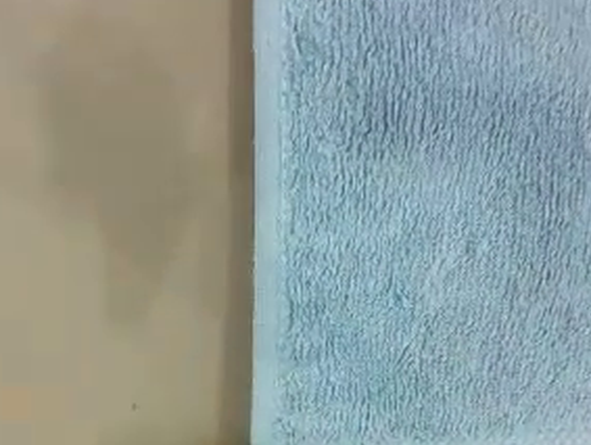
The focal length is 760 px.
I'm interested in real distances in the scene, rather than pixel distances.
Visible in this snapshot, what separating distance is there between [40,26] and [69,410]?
93mm

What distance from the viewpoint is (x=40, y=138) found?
160 millimetres

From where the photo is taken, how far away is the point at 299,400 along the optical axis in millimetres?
183

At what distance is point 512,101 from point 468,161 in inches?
0.69

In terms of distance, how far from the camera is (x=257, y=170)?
167 millimetres

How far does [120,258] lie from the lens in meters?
0.169

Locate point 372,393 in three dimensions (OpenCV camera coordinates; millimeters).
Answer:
(20, 42, 185)

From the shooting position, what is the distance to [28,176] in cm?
16.2

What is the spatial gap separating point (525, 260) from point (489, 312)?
1.6 centimetres

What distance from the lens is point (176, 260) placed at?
0.171m

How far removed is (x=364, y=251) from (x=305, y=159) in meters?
0.026

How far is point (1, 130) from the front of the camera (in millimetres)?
159

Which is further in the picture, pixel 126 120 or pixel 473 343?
pixel 473 343

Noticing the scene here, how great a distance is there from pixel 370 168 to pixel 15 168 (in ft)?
0.261

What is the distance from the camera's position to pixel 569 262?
0.181m

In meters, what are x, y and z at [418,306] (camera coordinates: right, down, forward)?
(0.030, 0.020, 0.181)

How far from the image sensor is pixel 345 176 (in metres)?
0.171

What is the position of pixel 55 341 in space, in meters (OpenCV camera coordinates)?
(-0.057, 0.028, 0.173)

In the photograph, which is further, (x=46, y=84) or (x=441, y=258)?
(x=441, y=258)

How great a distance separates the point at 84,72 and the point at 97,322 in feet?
0.192
